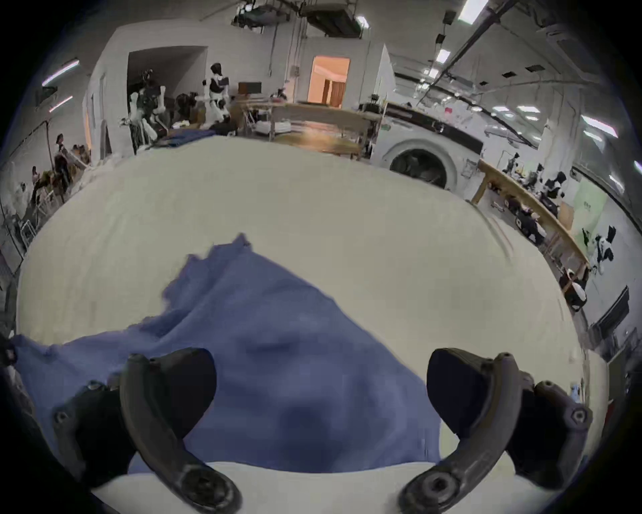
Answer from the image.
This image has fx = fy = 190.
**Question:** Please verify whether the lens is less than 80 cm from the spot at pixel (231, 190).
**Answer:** yes

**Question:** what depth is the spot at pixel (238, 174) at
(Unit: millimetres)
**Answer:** 389

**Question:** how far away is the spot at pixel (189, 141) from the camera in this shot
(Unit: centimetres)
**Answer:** 59.8

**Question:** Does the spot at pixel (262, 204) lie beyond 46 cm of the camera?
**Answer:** no

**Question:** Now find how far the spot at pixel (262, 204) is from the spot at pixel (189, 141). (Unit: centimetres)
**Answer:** 69.7

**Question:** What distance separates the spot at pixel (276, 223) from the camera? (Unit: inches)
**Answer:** 10.8

